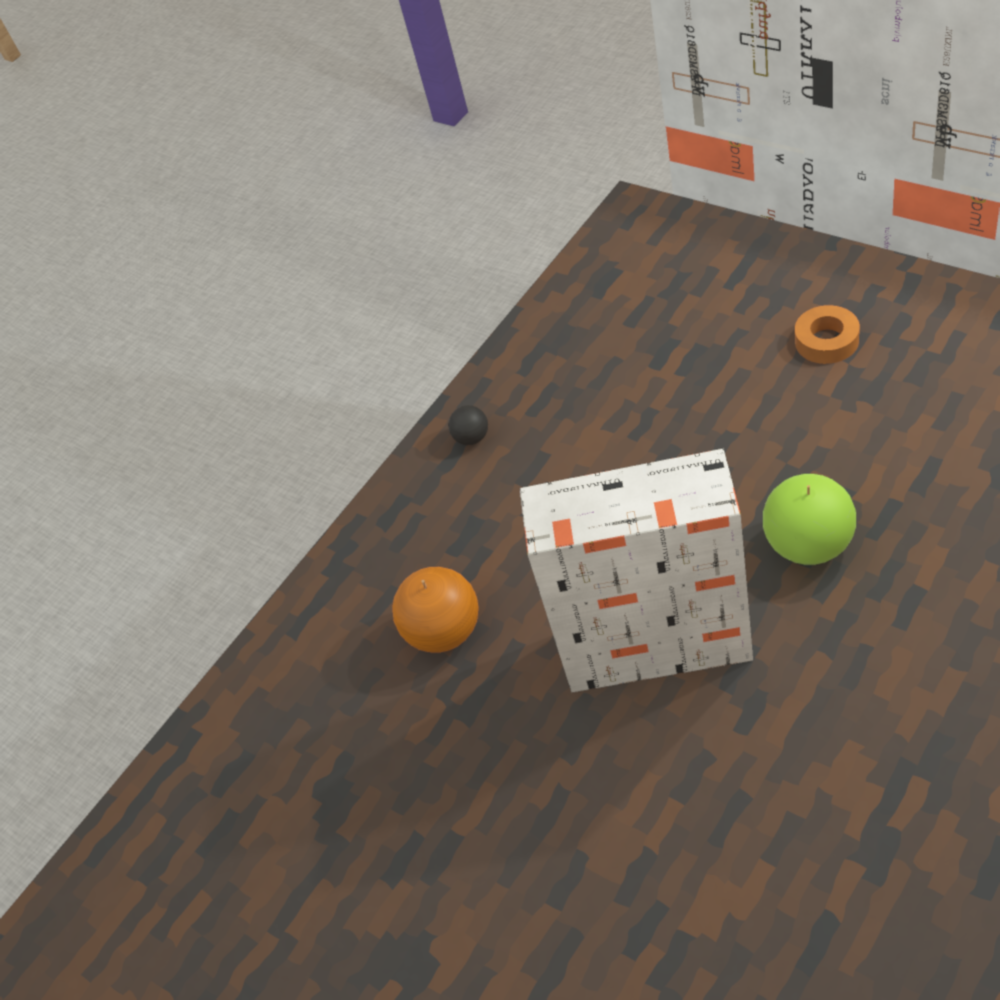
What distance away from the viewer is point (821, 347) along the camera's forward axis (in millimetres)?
1216

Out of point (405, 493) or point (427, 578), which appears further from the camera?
point (405, 493)

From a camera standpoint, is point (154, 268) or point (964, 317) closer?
point (964, 317)

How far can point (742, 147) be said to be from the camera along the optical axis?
1.485m

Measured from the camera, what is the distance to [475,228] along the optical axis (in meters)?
2.529

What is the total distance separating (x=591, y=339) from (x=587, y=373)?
4.8 centimetres

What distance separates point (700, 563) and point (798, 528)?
153mm

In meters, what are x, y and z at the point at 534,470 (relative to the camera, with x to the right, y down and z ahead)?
(0.034, -0.029, 1.219)

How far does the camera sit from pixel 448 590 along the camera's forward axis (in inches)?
42.16

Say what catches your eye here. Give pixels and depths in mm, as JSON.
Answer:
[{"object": "box", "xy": [641, 569], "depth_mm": 929}]

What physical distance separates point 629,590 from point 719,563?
0.071m

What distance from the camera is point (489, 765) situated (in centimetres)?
103.5

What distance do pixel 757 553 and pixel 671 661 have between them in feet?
0.468

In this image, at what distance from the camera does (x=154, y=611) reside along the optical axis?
2089 mm

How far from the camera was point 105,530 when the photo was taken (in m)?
2.225

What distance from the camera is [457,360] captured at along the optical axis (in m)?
2.308

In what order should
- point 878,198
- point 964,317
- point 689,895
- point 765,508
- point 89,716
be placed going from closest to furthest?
point 689,895 < point 765,508 < point 964,317 < point 878,198 < point 89,716

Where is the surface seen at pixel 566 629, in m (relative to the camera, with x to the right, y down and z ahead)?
(0.052, 0.102, 0.984)
